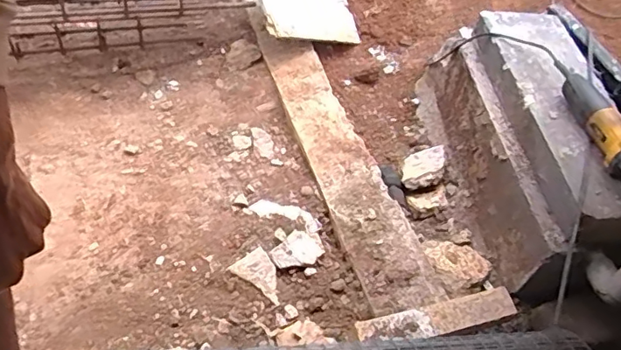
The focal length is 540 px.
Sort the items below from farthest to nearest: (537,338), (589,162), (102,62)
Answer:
1. (102,62)
2. (589,162)
3. (537,338)

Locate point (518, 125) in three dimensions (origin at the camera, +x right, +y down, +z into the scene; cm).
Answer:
(43.3, -10.3, 111.6)

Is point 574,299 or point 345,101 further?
point 345,101

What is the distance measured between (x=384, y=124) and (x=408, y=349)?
683mm

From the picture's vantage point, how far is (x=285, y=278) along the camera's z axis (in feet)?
3.420

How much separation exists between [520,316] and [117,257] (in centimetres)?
81.1

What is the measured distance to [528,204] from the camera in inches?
40.24

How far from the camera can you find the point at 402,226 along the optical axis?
3.664 feet

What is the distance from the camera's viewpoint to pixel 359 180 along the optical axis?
118.1 centimetres

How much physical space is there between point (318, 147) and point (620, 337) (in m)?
0.710

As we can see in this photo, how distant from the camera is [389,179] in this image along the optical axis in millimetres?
1229

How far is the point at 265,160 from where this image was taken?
4.087ft

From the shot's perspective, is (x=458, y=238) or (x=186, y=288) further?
(x=458, y=238)

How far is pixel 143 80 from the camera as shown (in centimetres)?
142.2

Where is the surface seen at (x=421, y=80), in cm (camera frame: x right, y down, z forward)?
(31.0, -26.3, 150.4)

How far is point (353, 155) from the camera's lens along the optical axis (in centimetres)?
122.4

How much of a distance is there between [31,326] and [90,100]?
593 mm

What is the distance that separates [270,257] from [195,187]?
10.11 inches

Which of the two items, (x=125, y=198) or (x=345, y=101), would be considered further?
(x=345, y=101)

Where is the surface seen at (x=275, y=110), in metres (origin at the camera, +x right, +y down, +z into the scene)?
(-0.086, -0.160, 1.348)

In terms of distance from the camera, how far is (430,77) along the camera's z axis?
4.880 feet

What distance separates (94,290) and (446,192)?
783mm

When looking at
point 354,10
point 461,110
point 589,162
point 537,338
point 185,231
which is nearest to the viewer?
point 537,338
